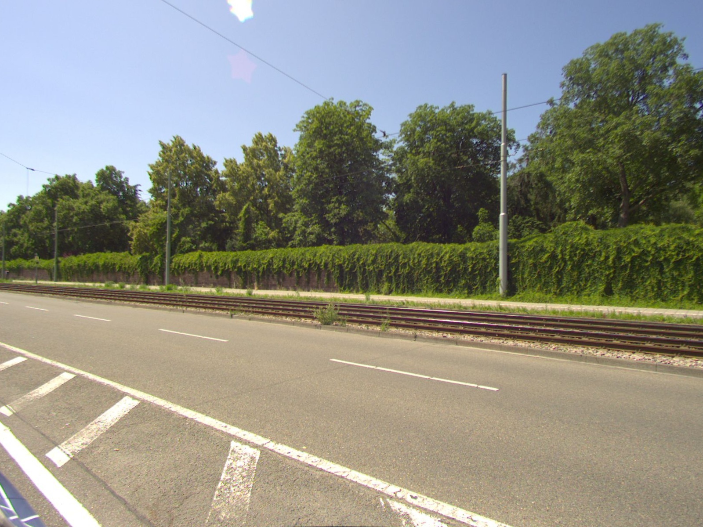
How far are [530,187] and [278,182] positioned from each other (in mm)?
24087

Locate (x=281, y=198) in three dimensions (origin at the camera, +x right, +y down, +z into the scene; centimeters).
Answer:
(-684, -617, 4263)

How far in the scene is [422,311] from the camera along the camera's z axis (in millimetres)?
16835

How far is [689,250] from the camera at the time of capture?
1659cm

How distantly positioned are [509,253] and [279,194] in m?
27.0

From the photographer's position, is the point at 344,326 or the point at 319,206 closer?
the point at 344,326

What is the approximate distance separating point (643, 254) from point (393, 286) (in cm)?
1183

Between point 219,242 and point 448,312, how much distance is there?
39007 mm

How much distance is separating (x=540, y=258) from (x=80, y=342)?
1792 centimetres

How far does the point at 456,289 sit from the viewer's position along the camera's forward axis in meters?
22.5

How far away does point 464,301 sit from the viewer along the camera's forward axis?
20520 mm

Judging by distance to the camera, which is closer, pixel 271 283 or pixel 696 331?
pixel 696 331

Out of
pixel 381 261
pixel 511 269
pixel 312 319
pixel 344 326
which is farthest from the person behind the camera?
pixel 381 261

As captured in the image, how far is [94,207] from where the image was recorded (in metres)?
61.3

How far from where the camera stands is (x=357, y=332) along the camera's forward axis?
35.6 feet

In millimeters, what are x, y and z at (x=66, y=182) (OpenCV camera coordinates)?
(-45842, -12542, 69323)

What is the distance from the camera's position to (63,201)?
2715 inches

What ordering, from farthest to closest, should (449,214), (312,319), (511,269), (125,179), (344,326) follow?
(125,179) > (449,214) > (511,269) > (312,319) > (344,326)

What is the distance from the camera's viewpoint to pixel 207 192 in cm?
4707

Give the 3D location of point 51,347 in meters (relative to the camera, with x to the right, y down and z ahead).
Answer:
(-5.92, 1.61, 8.52)

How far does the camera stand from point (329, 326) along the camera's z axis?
1169cm

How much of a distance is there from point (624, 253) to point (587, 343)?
1069cm

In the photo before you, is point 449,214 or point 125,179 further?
point 125,179
